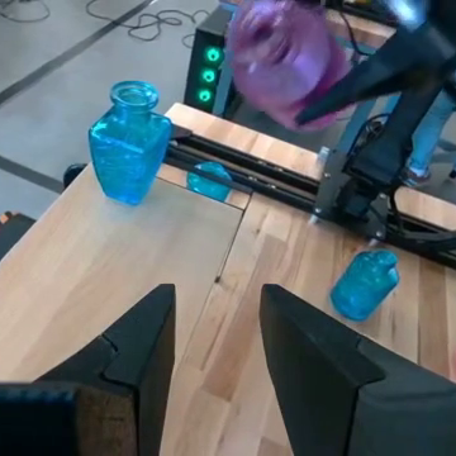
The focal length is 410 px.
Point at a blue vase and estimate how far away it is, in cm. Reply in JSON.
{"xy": [128, 134], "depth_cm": 40.4}
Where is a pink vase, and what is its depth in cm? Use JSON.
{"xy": [289, 61], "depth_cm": 21.6}
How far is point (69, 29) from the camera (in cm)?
295.9
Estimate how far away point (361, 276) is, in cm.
55.2
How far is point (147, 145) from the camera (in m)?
0.406
